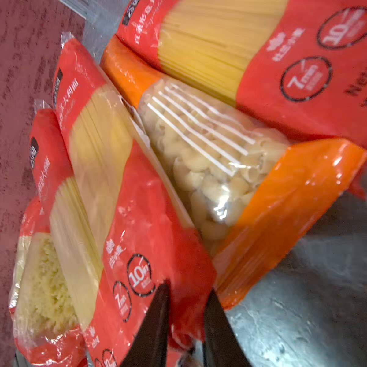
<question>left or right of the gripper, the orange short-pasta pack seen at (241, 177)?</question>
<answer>Right.</answer>
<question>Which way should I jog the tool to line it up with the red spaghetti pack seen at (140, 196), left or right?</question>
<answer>Left.</answer>
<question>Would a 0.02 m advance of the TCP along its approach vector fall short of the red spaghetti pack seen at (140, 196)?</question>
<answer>Yes.</answer>
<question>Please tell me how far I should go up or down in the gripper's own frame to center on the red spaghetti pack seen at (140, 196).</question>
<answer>Up: 0.031 m.</answer>
